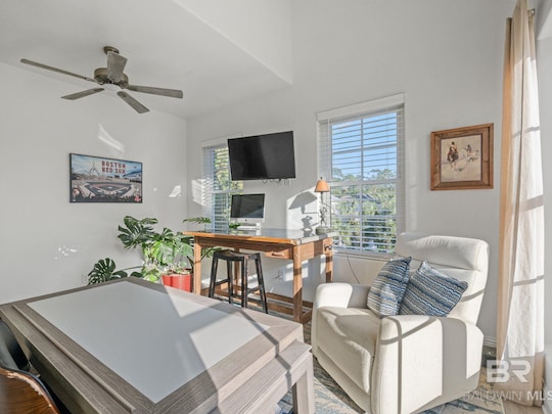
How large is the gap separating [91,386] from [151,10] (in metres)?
2.48

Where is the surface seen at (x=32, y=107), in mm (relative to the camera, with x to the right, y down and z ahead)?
(-2627, -1065, 3056)

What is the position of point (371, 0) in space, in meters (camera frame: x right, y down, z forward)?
(0.96, -2.10, 3.07)

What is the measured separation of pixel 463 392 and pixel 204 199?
377cm

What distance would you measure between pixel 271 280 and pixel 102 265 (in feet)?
6.55

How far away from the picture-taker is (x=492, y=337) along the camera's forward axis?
97.1 inches

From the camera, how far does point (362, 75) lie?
3102 mm

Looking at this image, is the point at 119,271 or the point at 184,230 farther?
the point at 184,230

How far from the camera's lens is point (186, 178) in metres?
4.76

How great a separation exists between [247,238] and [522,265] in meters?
2.08

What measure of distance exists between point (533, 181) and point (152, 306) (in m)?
2.20

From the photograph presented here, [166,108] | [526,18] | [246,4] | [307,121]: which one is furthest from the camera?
[166,108]

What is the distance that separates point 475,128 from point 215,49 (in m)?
2.39

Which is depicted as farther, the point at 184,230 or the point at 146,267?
the point at 184,230

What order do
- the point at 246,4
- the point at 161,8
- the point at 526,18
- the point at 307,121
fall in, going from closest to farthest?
the point at 526,18 < the point at 161,8 < the point at 246,4 < the point at 307,121

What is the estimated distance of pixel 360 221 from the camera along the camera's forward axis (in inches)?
125

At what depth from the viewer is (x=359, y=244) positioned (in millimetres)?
3172

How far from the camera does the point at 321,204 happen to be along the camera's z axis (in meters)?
3.41

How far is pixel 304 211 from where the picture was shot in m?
3.51

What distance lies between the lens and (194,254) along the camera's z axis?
3535mm

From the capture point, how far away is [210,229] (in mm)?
4034

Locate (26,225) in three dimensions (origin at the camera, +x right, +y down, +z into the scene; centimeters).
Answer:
(-264, 19, 298)

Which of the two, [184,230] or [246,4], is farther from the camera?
[184,230]
